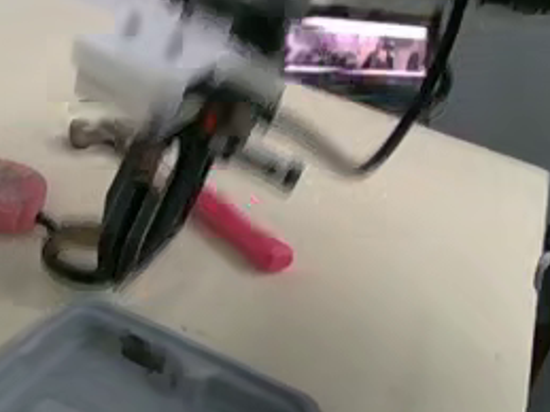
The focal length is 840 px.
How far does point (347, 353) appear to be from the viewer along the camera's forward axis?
396 mm

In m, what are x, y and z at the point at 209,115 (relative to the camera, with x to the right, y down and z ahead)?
(-0.028, -0.037, 0.345)

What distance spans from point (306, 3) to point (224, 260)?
149 mm

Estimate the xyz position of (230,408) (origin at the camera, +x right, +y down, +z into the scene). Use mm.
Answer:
(-18, 78, 320)

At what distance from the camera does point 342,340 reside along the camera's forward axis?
0.404 metres

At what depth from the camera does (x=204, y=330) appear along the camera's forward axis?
379 mm

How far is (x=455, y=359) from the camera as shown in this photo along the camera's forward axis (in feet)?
1.366

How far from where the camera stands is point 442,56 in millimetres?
359

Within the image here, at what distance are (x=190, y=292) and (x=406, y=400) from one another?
112 mm

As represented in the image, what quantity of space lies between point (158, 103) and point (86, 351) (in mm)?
104

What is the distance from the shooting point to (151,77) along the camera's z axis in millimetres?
307

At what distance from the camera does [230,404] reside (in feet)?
1.053

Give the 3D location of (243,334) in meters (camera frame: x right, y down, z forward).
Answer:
(-0.016, 0.059, 0.386)

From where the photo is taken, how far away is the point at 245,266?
44.1 centimetres

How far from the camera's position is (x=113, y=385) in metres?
0.315
